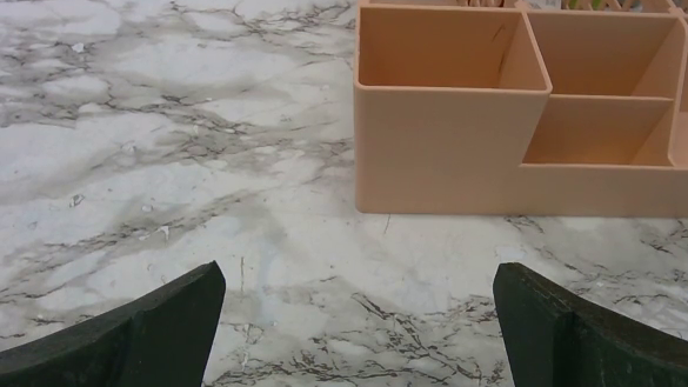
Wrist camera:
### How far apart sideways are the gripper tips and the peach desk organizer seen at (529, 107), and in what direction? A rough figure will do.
Lining my fingers up with the peach desk organizer seen at (529, 107) takes a sideways move of 73mm to the right.

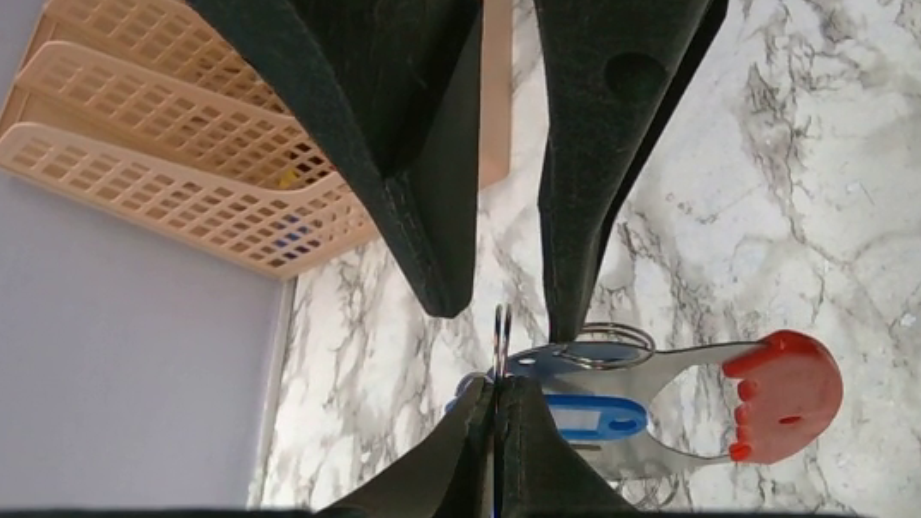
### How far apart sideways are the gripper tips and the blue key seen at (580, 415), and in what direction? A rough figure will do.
Lining my fingers up with the blue key seen at (580, 415) takes a sideways move of 18mm to the right.

